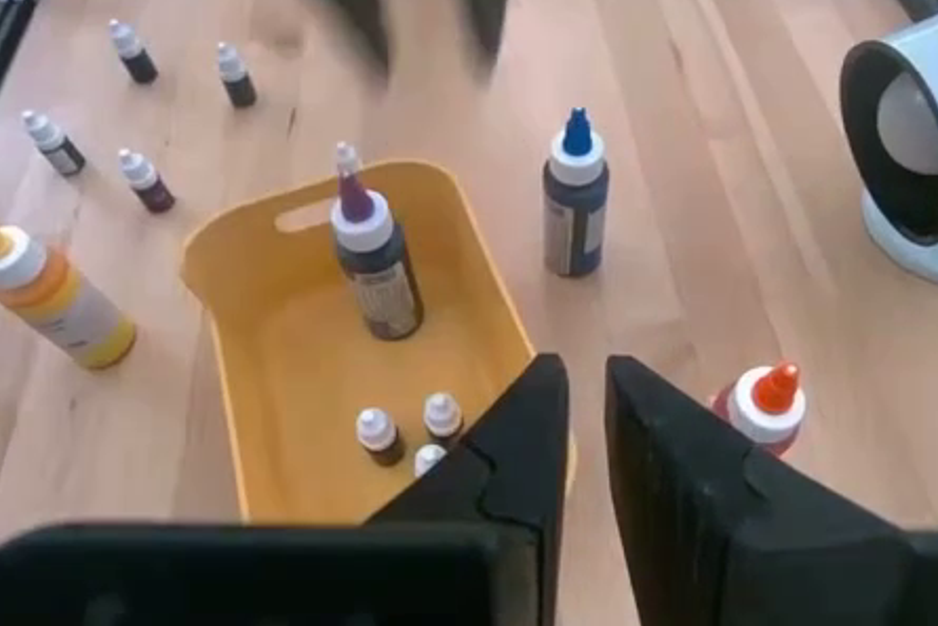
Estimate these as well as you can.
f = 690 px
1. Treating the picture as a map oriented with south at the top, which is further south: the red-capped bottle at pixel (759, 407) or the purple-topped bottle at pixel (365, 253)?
the purple-topped bottle
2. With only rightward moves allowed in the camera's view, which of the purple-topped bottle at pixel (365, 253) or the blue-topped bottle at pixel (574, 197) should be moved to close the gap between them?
the purple-topped bottle
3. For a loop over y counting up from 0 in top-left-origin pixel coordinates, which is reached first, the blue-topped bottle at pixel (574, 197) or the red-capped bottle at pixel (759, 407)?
the blue-topped bottle
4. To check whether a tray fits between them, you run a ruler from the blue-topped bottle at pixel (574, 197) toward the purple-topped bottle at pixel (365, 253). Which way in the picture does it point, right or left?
left
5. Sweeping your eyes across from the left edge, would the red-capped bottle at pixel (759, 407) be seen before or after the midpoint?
after
